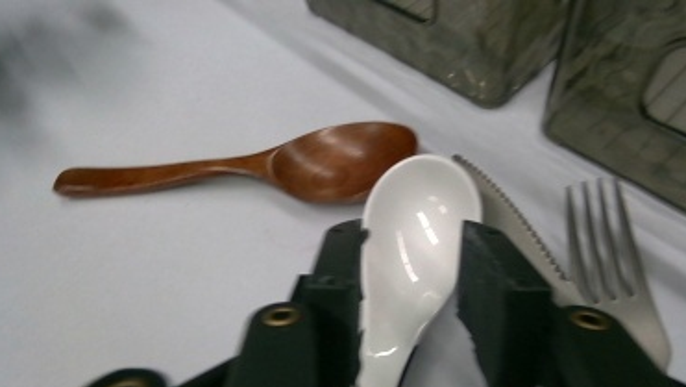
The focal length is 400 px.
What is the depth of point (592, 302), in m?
0.129
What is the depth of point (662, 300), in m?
0.130
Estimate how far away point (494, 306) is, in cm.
7.5
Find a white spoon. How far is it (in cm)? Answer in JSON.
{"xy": [424, 199], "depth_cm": 14.6}
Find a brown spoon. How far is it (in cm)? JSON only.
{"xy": [326, 167], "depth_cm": 16.2}
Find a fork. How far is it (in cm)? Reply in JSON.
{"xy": [607, 267], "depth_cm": 13.6}
